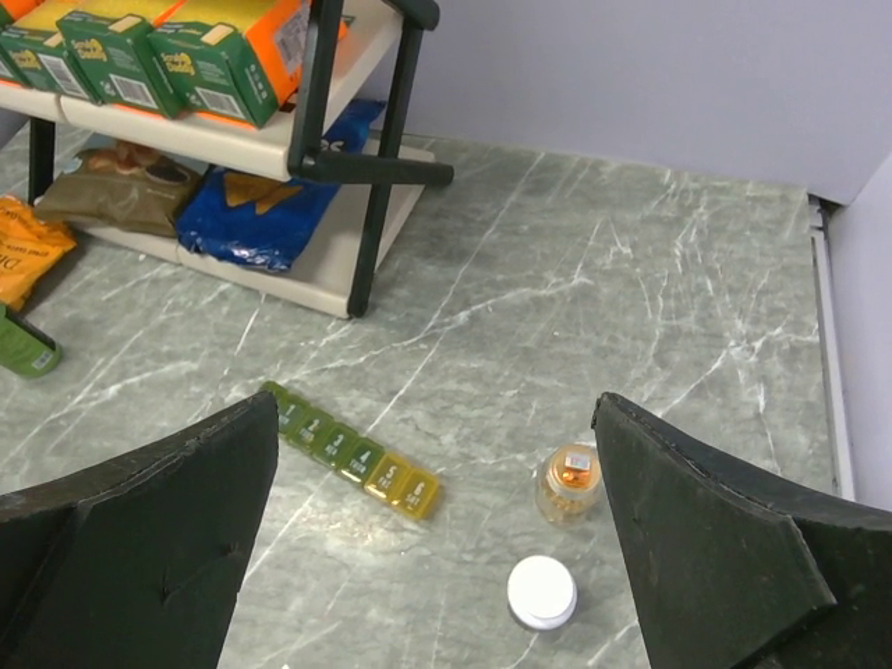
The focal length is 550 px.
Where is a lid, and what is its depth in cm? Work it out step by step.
Location: (540, 581)
Edges: (508, 593), (576, 593)
Size in pixels = 576 - 508 = 68 px
True size ≈ 4.7 cm
Depth = focal length · true size / size in pixels = 550 · 4.7 / 68 = 38.0 cm
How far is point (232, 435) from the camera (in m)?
0.12
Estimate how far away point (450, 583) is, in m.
0.46
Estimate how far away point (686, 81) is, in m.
0.59
